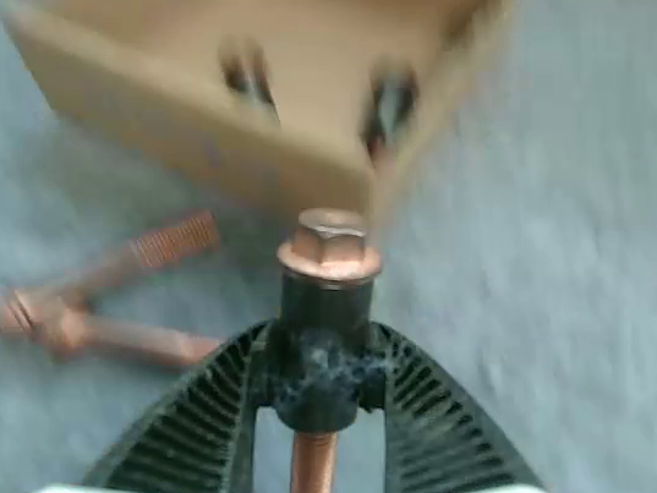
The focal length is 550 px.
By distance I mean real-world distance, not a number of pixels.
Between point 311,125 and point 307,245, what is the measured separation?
13.5 centimetres

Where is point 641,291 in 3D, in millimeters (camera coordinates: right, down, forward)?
(107, 15, 186)

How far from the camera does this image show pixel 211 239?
0.201 m

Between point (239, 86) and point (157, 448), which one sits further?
point (239, 86)

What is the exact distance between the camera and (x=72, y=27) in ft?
0.736

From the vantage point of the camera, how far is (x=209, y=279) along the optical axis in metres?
0.192

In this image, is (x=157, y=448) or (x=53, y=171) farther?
(x=53, y=171)

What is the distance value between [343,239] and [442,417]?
36 mm

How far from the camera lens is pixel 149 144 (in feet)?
0.700

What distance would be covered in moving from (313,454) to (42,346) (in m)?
0.110

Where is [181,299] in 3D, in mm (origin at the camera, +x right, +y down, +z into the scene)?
(-49, 18, 188)

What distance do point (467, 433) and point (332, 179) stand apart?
0.312 feet

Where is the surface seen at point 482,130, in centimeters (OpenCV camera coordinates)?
(6.5, -4.9, 23.0)

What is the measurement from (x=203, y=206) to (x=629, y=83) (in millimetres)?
197

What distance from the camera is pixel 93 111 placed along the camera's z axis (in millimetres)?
216

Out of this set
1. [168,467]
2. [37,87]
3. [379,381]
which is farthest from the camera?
[37,87]

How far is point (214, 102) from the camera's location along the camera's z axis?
0.170 meters

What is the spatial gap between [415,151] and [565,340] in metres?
0.079

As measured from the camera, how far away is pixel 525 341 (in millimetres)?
177

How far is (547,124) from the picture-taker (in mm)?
231

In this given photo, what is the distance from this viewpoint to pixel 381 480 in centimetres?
15.6

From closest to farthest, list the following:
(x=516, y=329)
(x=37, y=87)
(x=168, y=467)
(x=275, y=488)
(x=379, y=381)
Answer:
(x=168, y=467) → (x=379, y=381) → (x=275, y=488) → (x=516, y=329) → (x=37, y=87)
